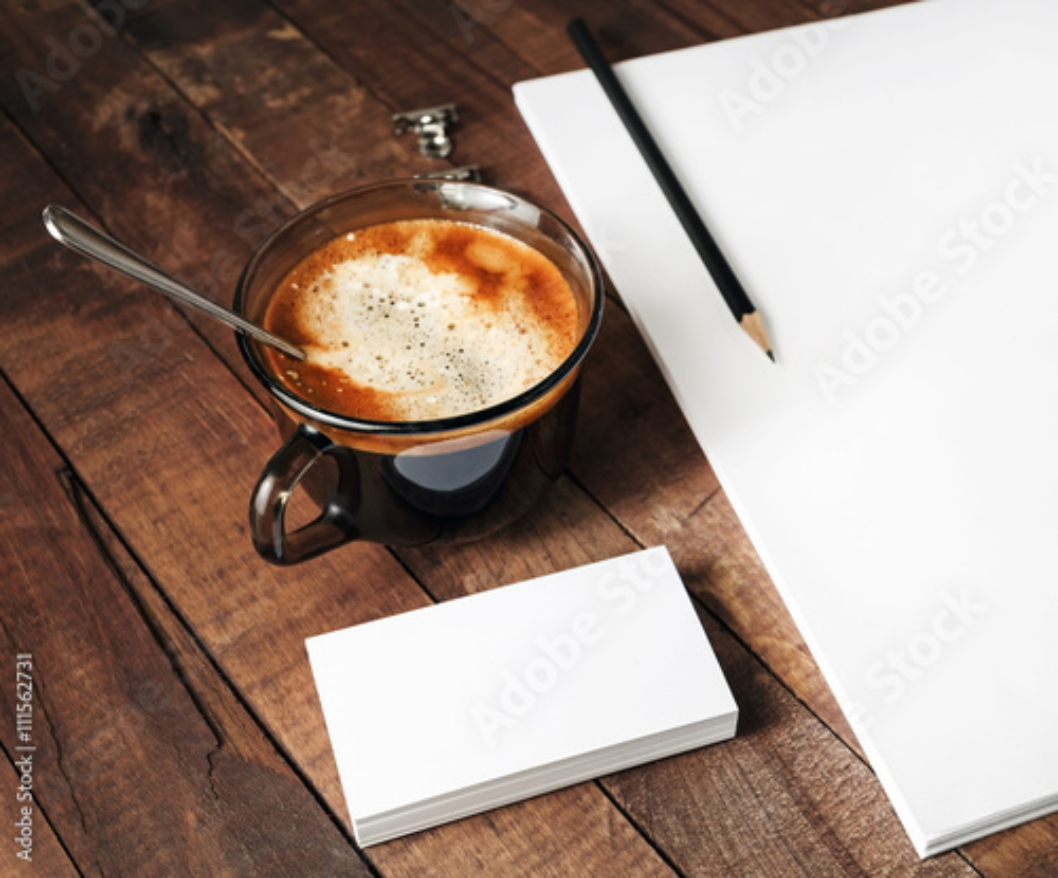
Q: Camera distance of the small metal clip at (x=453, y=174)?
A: 0.591 metres.
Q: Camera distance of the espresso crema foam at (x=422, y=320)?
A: 0.482 metres.
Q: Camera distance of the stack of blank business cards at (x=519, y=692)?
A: 0.444 metres.
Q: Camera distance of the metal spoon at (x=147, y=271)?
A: 0.452 metres.
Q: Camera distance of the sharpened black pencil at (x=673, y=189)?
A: 0.565 metres.
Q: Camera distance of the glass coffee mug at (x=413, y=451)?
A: 0.442 metres.
